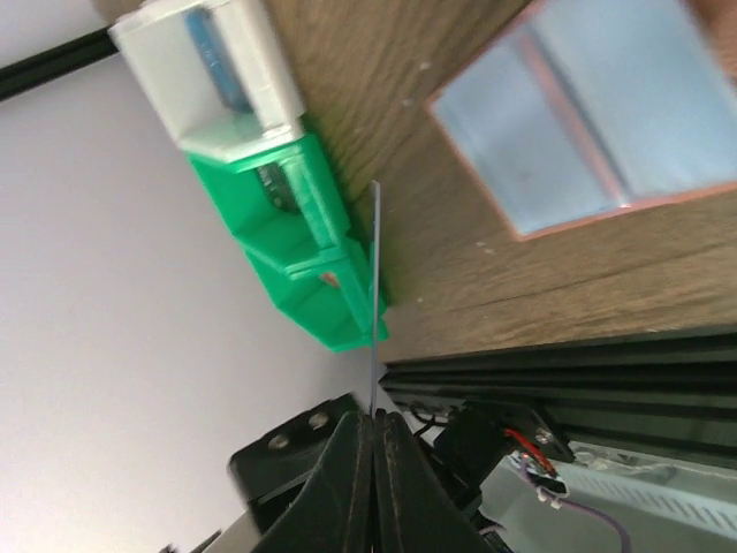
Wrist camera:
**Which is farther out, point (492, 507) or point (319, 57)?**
point (492, 507)

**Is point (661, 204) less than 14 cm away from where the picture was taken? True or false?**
false

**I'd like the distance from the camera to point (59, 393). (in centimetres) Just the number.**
62.9

